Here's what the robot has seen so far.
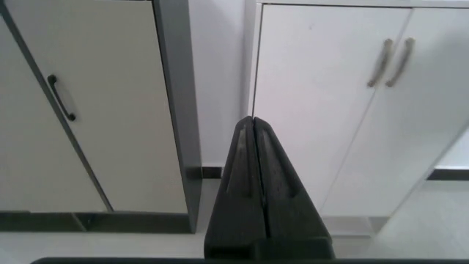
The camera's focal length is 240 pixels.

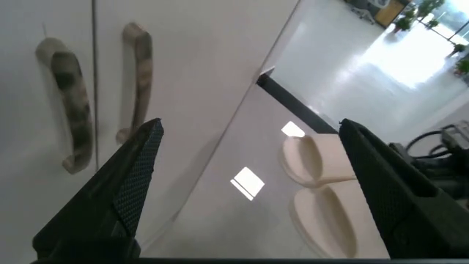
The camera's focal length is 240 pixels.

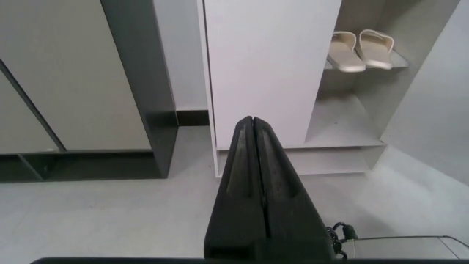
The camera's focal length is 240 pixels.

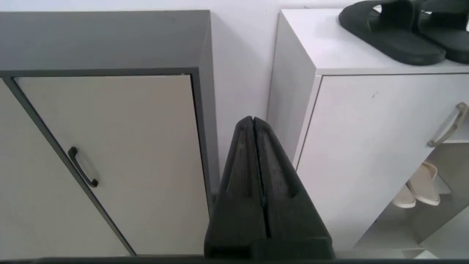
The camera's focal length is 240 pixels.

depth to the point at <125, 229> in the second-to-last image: 714 mm
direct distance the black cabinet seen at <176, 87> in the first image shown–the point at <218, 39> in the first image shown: 273 mm
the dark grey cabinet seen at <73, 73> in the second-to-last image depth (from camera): 546 mm
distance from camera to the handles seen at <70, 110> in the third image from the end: 131 mm
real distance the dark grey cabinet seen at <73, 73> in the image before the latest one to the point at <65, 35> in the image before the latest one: 88 mm
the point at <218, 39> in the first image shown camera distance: 734 mm
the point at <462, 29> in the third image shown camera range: 500 mm
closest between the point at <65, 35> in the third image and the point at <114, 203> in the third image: the point at <65, 35> in the third image
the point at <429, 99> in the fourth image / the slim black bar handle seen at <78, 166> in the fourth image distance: 629 mm
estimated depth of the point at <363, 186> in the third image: 813 mm
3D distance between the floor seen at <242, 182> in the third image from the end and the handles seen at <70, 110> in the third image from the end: 991 mm
